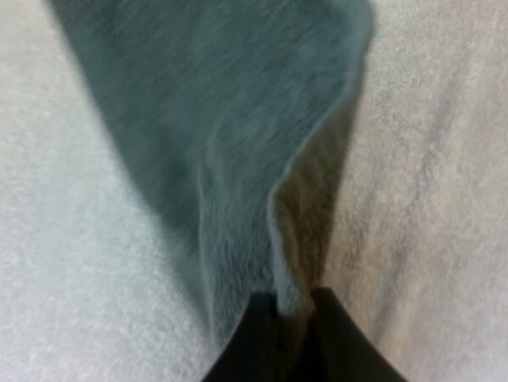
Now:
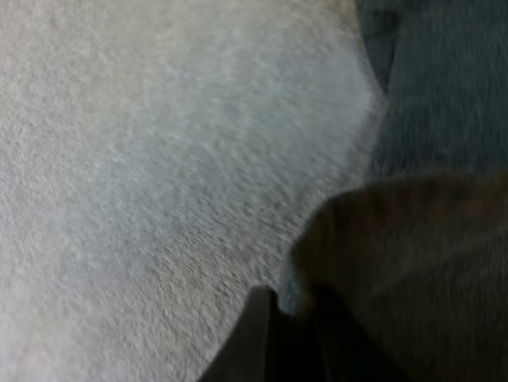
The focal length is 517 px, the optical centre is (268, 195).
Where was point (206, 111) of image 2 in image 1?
[117, 302]
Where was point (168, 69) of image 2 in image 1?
[83, 269]
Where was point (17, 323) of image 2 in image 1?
out of view
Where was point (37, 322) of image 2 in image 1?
out of view
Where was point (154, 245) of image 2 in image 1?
out of view
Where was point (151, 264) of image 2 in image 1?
out of view
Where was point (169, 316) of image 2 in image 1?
out of view
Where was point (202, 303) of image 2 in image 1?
out of view
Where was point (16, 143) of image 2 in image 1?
out of view
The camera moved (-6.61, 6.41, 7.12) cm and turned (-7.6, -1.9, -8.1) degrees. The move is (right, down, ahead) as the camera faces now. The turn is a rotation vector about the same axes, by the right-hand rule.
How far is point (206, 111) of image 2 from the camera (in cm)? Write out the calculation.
In image 1: (117, 302)
Lens distortion: small
With the camera's turn undone = (117, 302) rotated by (7.6, 1.9, 8.1) degrees = (129, 211)
Parallax in y = 211 - 111 = 100 px
Pixels from centre = 211 - 195 = 16 px
Depth = (focal length × move down - pixels from centre × move ahead) / parallax = (517 × 6.41 - 16 × 7.12) / 100 = (3313.97 - 113.92) / 100 = 3200.05 / 100 = 32.0 cm
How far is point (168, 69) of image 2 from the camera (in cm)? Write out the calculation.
In image 1: (83, 269)
Lens distortion: small
With the camera's turn undone = (83, 269) rotated by (7.6, 1.9, 8.1) degrees = (100, 175)
Parallax in y = 175 - 69 = 106 px
Pixels from centre = 175 - 195 = -20 px
Depth = (focal length × move down - pixels from centre × move ahead) / parallax = (517 × 6.41 - (-20) × 7.12) / 106 = (3313.97 - (-142.4)) / 106 = 3456.37 / 106 = 32.6 cm
